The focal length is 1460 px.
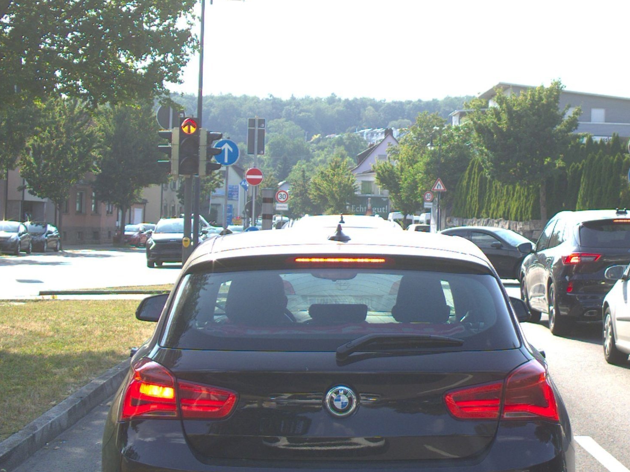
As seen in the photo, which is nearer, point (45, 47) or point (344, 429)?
point (344, 429)

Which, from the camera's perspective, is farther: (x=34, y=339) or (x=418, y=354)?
(x=34, y=339)

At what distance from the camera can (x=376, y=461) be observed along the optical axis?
4.81 meters

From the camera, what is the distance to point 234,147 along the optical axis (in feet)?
108

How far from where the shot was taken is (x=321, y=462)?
4881 millimetres

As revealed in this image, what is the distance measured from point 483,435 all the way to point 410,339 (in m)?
0.63

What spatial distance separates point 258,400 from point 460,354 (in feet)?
2.34

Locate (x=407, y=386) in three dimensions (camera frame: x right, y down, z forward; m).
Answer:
(0.31, 0.50, 4.91)

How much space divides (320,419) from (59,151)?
7316 centimetres

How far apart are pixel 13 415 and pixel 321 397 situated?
18.7 feet

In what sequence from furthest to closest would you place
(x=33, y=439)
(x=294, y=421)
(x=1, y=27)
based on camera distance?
(x=1, y=27) > (x=33, y=439) > (x=294, y=421)

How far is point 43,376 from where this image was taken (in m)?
12.6

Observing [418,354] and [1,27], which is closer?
[418,354]

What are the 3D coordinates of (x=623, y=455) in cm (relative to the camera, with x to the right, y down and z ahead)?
(200, 141, 943)

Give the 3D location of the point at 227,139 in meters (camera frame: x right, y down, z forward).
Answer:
(-1.97, -2.15, 32.82)

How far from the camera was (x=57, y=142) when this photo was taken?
76335mm

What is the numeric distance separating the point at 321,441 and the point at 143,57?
45.7ft

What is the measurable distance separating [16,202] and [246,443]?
75641 millimetres

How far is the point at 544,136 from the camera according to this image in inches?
2404

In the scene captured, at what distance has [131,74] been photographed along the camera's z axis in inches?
757

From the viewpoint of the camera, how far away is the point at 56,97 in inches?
638

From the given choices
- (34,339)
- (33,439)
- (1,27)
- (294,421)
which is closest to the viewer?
(294,421)

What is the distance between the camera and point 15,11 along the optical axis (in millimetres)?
15168
